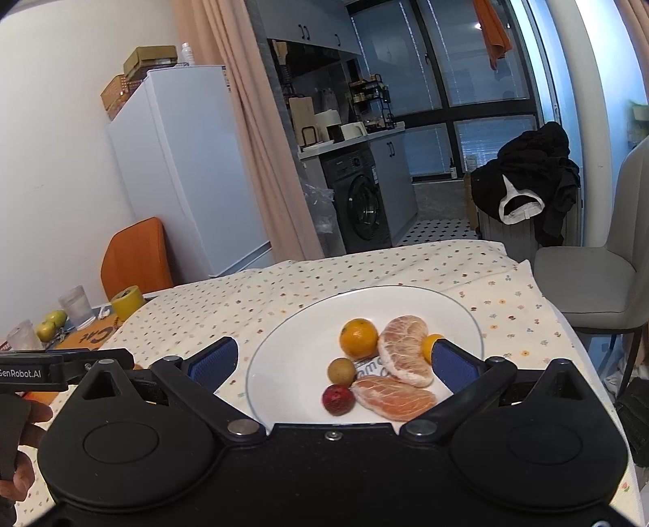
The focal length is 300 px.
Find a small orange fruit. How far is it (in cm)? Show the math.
Position in the image: (359, 335)
Edge pixels: (358, 318), (358, 358)
Span in the image = 358 − 318 = 40 px
True span ≈ 3.8 cm
Distance from the camera = focal length × true span / span in the image = 300 × 3.8 / 40 = 28.5 cm
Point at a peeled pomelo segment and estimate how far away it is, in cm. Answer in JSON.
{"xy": [402, 337], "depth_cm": 27.0}
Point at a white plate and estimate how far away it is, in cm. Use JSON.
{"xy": [287, 381], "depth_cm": 27.0}
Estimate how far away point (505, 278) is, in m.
0.32
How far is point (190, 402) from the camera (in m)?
0.06
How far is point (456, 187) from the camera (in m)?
2.44
